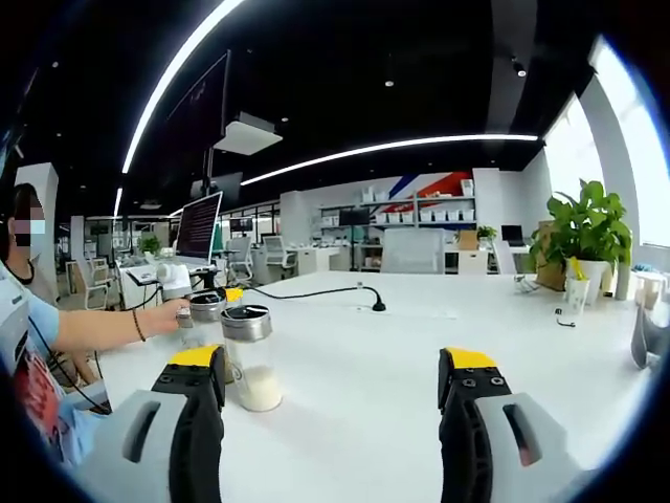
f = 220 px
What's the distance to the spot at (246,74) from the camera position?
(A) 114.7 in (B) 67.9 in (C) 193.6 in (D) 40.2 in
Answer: B
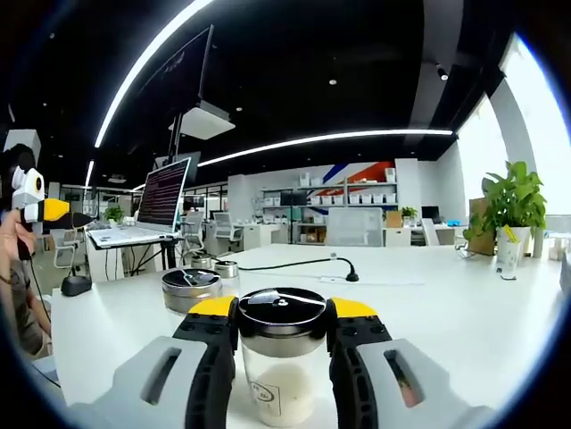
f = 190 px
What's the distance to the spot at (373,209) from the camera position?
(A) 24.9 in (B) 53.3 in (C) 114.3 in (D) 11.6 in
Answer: B
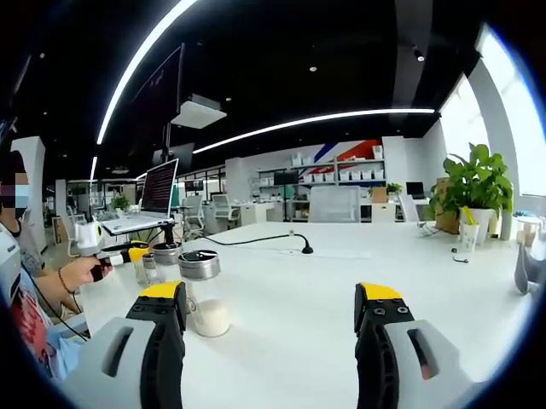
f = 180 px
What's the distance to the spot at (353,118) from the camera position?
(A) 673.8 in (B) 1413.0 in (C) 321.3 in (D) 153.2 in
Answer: D
